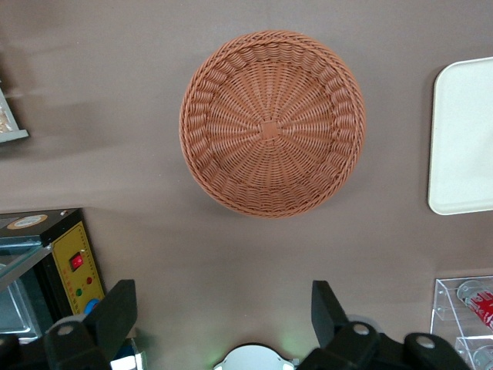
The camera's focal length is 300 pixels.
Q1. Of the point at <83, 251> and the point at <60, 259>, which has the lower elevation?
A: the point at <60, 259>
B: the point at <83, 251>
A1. B: the point at <83, 251>

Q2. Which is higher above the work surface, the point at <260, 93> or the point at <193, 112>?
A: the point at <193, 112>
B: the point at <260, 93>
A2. A: the point at <193, 112>

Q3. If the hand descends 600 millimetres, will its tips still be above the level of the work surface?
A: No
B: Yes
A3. A: No

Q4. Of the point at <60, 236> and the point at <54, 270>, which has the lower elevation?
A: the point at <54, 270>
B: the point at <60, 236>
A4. B: the point at <60, 236>

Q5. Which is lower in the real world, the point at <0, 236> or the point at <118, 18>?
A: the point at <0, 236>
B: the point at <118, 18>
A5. B: the point at <118, 18>

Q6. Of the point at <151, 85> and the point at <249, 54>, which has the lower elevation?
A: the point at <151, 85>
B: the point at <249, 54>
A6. A: the point at <151, 85>

